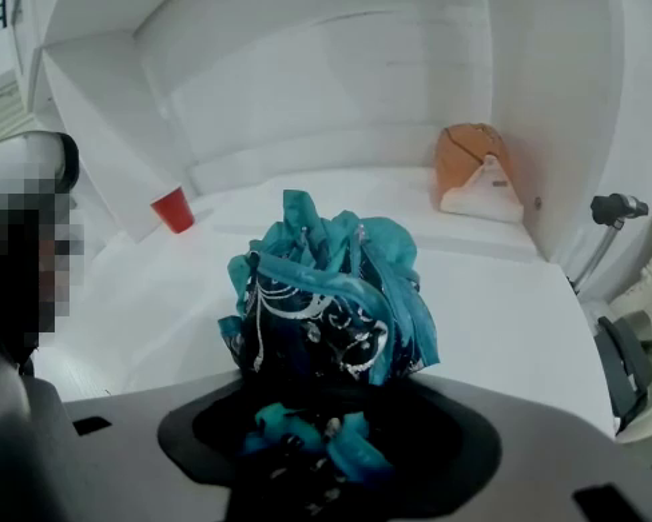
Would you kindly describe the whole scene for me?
The scene is a mostly white space with pale walls and a white surface. A bunched-up teal and dark patterned cloth item sits in the middle, with a red cup to the left behind it and an orange-brown and white item to the right near the back. Part of the grey and black camera-side device fills the bottom edge, and a pixelated area covers part of the left side.
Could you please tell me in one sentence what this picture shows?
A wrist-mounted or hand-held camera looks at a bundle of teal and dark patterned fabric on a white surface, with a red cup and an orange-brown and white bag-like item further back.
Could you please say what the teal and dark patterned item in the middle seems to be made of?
It seems to be made of thin, soft fabric.
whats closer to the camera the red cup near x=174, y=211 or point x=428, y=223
point x=428, y=223
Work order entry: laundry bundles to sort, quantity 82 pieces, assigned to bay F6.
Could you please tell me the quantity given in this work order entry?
82 pieces
